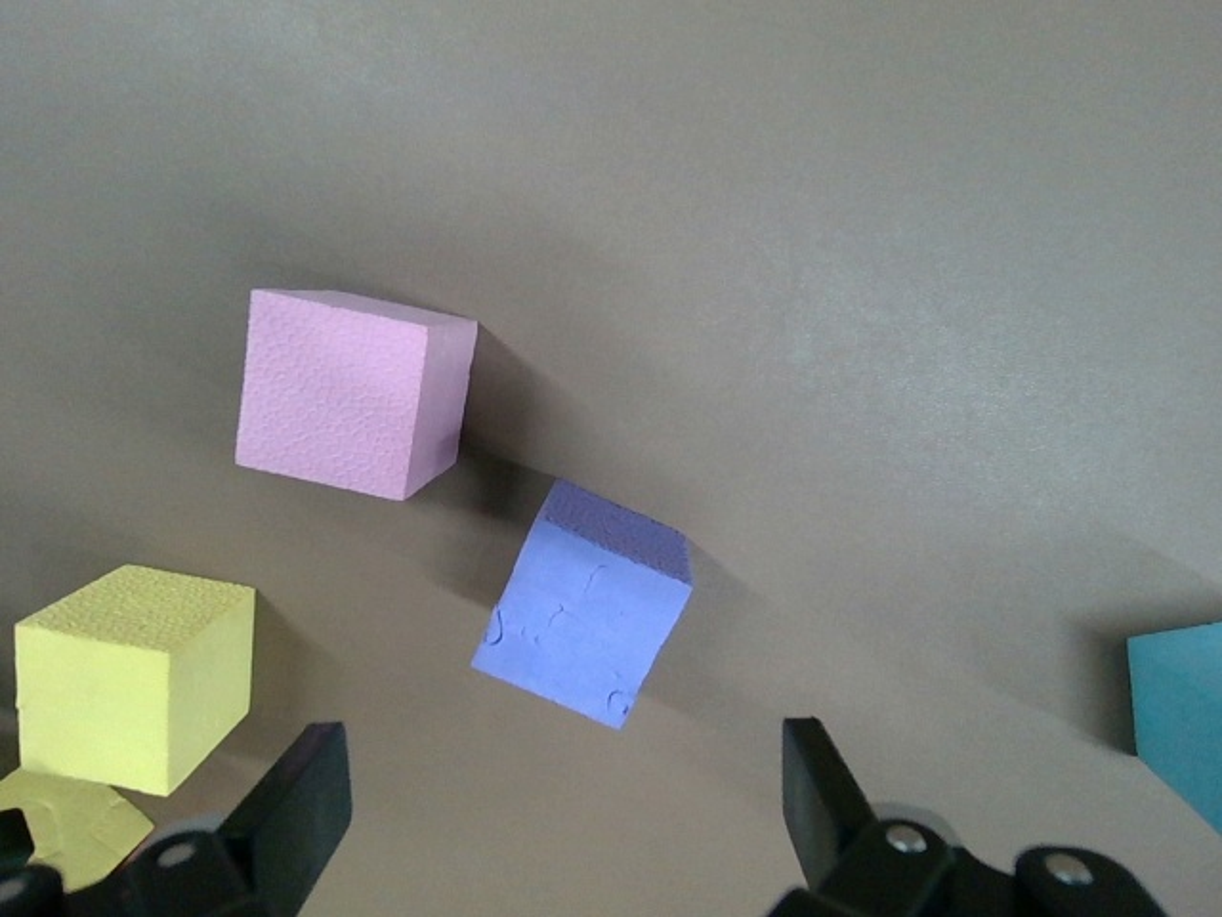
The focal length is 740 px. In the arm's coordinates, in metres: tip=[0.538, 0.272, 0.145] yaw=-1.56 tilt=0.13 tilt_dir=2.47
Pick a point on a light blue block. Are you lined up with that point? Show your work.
Light blue block: at (592, 602)
Spot straight below the gripper: (601, 579)
Offset right in the picture ≈ -0.003 m
Offset up in the picture ≈ -0.008 m
Picture right, in the arm's axes = (cos(yaw), sin(yaw)) = (cos(-1.56), sin(-1.56)) = (0.011, -1.000)
Picture up, in the arm's axes = (-sin(yaw), cos(yaw)) = (1.000, 0.011)
Move = offset right × picture right + offset up × picture up = -0.003 × (0.011, -1.000) + (-0.008) × (1.000, 0.011) = (-0.008, 0.003) m
Target = tip + move = (0.538, 0.272) + (-0.008, 0.003) = (0.530, 0.275) m
Distance to move = √((-0.008)² + 0.003²) = 0.009 m
Lined up (within 0.02 m)? 0.009 < 0.02, so yes
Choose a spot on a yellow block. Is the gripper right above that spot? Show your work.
Yellow block: at (134, 667)
Spot straight below the gripper: (601, 579)
Offset right in the picture ≈ -0.173 m
Offset up in the picture ≈ -0.037 m
Picture right, in the arm's axes = (cos(yaw), sin(yaw)) = (cos(-1.56), sin(-1.56)) = (0.011, -1.000)
Picture up, in the arm's axes = (-sin(yaw), cos(yaw)) = (1.000, 0.011)
Move = offset right × picture right + offset up × picture up = -0.173 × (0.011, -1.000) + (-0.037) × (1.000, 0.011) = (-0.039, 0.173) m
Target = tip + move = (0.538, 0.272) + (-0.039, 0.173) = (0.499, 0.445) m
Distance to move = √((-0.039)² + 0.173²) = 0.177 m
Lined up (within 0.02 m)? 0.177 ≥ 0.02, so no
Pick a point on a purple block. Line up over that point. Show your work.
Purple block: at (354, 390)
Spot straight below the gripper: (601, 579)
Offset right in the picture ≈ -0.078 m
Offset up in the picture ≈ 0.066 m
Picture right, in the arm's axes = (cos(yaw), sin(yaw)) = (cos(-1.56), sin(-1.56)) = (0.011, -1.000)
Picture up, in the arm's axes = (-sin(yaw), cos(yaw)) = (1.000, 0.011)
Move = offset right × picture right + offset up × picture up = -0.078 × (0.011, -1.000) + 0.066 × (1.000, 0.011) = (0.065, 0.079) m
Target = tip + move = (0.538, 0.272) + (0.065, 0.079) = (0.603, 0.351) m
Distance to move = √(0.065² + 0.079²) = 0.102 m
Lined up to begin with (within 0.02 m)? 0.102 ≥ 0.02, so no
